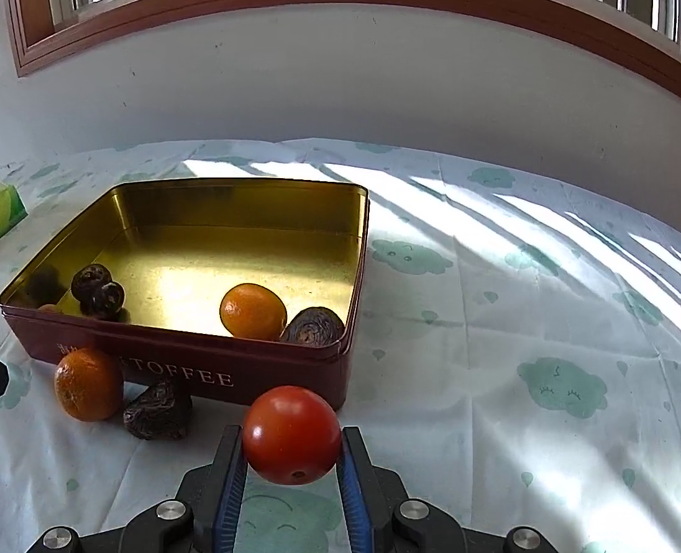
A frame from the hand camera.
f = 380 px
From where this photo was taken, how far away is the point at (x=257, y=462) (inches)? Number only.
3.9
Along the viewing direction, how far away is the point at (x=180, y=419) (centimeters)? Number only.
15.9
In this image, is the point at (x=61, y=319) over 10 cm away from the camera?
Yes
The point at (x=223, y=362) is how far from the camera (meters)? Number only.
0.169
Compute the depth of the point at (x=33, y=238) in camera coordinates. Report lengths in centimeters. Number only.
33.8
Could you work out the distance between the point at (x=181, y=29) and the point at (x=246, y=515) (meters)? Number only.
0.741
